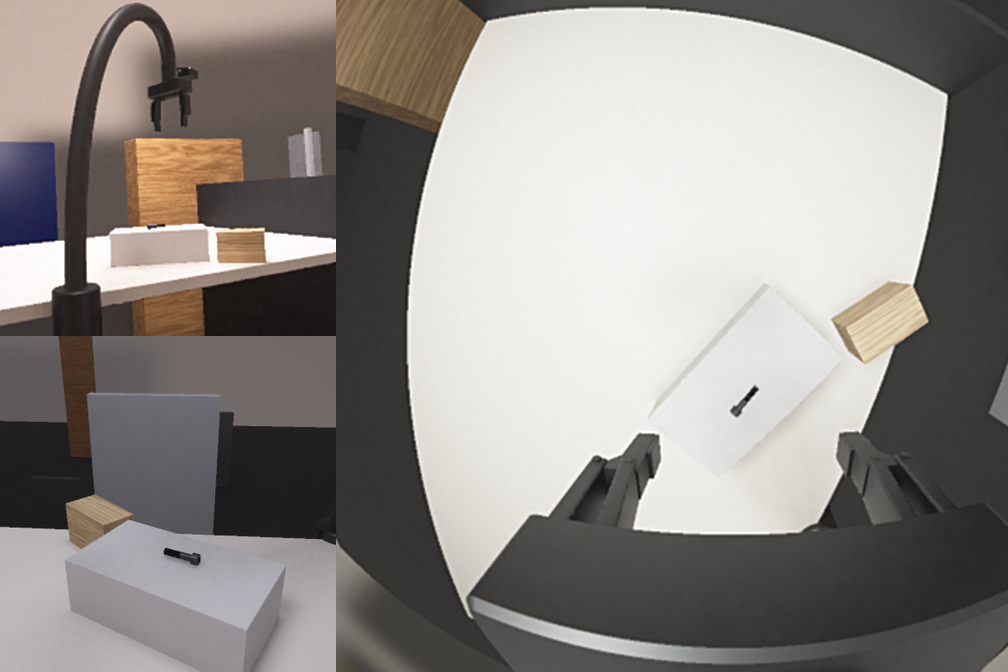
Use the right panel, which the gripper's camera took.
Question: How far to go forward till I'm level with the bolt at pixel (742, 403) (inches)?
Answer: 10.6 in

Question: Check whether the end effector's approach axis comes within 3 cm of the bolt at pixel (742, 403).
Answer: nope

